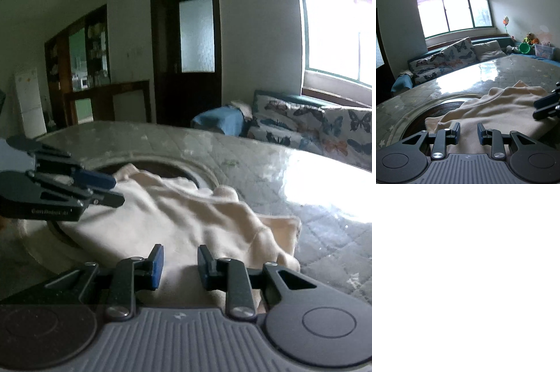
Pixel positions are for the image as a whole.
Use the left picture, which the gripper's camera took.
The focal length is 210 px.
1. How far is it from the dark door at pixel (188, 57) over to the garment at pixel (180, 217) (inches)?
~106 in
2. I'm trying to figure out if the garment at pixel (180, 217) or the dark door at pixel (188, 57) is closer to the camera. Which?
The garment is nearer the lens.
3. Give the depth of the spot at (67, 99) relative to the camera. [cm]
230 cm from the camera.
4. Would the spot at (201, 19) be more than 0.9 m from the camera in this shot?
yes
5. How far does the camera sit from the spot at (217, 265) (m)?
Maybe 0.10 m.
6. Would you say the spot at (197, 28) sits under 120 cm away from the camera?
no
